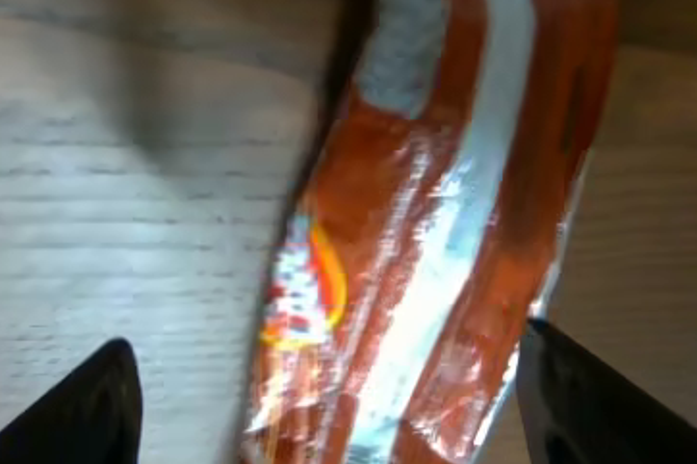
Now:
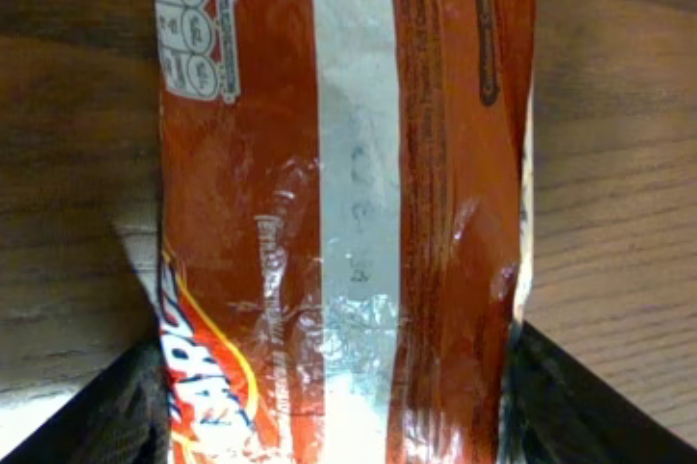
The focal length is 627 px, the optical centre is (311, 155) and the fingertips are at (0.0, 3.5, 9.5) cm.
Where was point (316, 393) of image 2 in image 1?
[386, 319]
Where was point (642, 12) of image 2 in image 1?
out of view
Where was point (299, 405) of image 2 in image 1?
[370, 325]
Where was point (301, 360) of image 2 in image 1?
[385, 294]
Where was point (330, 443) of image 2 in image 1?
[381, 357]
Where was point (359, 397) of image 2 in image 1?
[416, 326]
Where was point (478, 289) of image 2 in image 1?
[518, 266]
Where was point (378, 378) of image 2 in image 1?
[435, 316]
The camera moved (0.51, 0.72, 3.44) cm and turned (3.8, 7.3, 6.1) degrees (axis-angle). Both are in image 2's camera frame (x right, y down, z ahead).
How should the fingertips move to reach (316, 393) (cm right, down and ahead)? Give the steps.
In image 1: (386, 319)
Lens distortion: small
Without the rotation = (386, 319) rotated by (-3.8, -7.3, -6.1) degrees = (326, 358)
Parallax in y = 358 − 393 = -35 px
Pixels from centre = 358 − 155 = 203 px
Depth = (focal length × move down − pixels from centre × move ahead) / parallax = (627 × 0.72 − 203 × 3.44) / (-35) = (451.44 − 698.32) / (-35) = -246.88 / (-35) = 7.1 cm
Right of the camera = (x − centre x) × depth / focal length = (316 − 311) × 7.1 / 627 = 0.1 cm
Down from the camera = (y − centre y) × depth / focal length = (393 − 155) × 7.1 / 627 = 2.7 cm
Offset = (right, down, depth) − fingertips = (0.1, 2.7, 7.1) − (0.0, 3.5, 9.5) = (0.1, -0.8, -2.4) cm
Is that point where the fingertips would close? maybe
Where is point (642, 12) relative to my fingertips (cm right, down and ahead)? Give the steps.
In image 1: out of view, so can't triangulate
Estimated depth ≈ 10.7 cm
Right of the camera = (x − centre x) × depth / focal length = (642 − 311) × 10.7 / 627 = 5.6 cm
Down from the camera = (y − centre y) × depth / focal length = (12 − 155) × 10.7 / 627 = -2.4 cm
Offset = (right, down, depth) − fingertips = (5.6, -2.4, 10.7) − (0.0, 3.5, 9.5) = (5.6, -5.9, 1.2) cm
Is that point where the fingertips would close? no
